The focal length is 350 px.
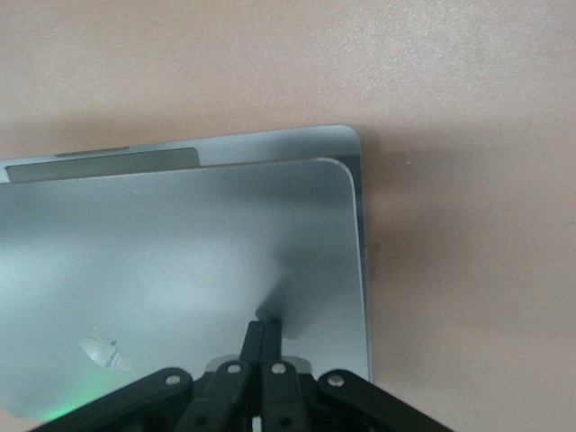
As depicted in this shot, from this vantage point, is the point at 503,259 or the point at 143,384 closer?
the point at 143,384

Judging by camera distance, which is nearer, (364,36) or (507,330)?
(364,36)

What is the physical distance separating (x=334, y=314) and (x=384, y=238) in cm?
4.7

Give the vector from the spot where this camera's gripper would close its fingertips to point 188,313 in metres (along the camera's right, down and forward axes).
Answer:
(-0.045, -0.007, 0.028)

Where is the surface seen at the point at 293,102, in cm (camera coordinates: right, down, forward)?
(0.2, -5.7, 17.3)

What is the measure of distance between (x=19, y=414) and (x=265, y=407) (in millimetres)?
311

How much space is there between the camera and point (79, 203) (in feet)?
0.573

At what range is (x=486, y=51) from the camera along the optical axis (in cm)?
14.9

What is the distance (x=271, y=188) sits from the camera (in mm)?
152

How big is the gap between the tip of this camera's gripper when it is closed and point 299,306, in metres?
0.025

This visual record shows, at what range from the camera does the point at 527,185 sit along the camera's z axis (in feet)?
0.525

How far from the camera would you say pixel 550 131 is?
15.2 cm

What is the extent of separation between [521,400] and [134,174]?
0.237m

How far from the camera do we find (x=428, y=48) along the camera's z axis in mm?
154

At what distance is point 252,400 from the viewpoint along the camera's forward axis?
123mm

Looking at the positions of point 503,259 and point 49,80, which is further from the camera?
point 49,80

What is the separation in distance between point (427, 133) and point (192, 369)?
188 mm

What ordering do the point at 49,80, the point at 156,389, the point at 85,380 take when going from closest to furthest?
the point at 156,389 < the point at 49,80 < the point at 85,380

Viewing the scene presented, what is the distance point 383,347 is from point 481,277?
0.067 m

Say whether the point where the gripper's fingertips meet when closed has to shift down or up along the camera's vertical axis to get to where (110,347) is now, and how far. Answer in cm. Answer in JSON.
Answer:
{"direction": "down", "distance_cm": 2.3}

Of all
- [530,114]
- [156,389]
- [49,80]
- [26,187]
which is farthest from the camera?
[49,80]

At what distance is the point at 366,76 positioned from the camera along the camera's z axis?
16.3 centimetres

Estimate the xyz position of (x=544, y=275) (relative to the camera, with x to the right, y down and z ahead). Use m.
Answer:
(0.125, 0.029, 0.170)

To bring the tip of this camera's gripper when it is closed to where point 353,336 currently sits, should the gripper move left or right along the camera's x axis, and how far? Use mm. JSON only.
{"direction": "right", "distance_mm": 43}

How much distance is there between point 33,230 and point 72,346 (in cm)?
8.7

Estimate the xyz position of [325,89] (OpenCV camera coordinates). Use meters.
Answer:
(0.017, -0.062, 0.168)

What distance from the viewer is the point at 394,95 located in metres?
0.162
